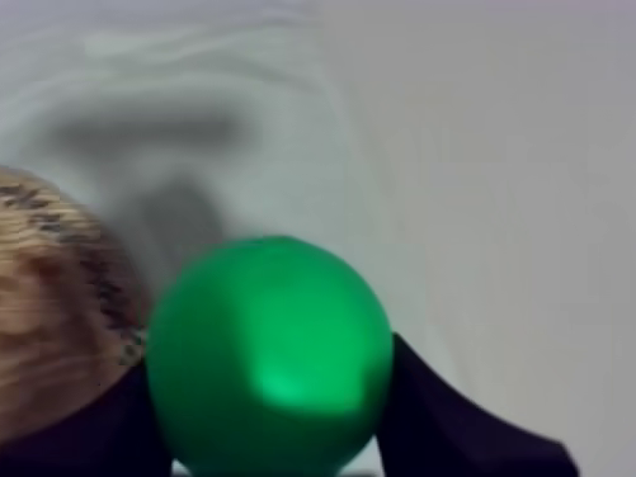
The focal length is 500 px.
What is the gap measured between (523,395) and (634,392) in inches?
4.52

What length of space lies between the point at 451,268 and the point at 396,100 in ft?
0.510

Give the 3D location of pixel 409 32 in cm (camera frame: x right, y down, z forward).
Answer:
(7.4, -16.5, 36.8)

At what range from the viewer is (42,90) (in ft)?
1.038

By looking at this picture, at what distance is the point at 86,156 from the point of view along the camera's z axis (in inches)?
13.02

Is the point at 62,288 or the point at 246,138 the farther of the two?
the point at 246,138

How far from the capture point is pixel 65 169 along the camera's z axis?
0.323 meters

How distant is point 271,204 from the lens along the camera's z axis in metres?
0.391

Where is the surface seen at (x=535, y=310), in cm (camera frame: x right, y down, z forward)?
(18.1, 5.9, 38.1)

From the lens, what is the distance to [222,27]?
38.1 centimetres

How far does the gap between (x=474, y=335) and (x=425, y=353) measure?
0.049 metres

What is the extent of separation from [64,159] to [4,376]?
16.4 centimetres

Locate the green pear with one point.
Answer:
(269, 343)

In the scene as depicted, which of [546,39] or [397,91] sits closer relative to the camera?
[546,39]

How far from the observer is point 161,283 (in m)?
0.350

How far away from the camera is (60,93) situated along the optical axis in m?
0.322

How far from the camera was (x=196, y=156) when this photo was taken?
1.204ft

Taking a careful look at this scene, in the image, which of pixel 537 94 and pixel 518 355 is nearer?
pixel 537 94
